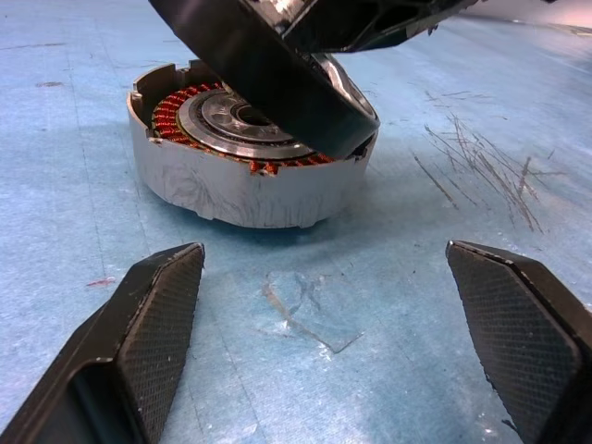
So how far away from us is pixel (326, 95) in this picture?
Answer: 8.3 cm
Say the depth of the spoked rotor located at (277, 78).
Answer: 7.9 cm
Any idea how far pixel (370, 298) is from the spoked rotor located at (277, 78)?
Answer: 7.6 cm
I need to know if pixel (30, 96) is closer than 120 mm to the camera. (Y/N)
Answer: N
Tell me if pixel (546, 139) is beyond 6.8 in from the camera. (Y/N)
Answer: Y
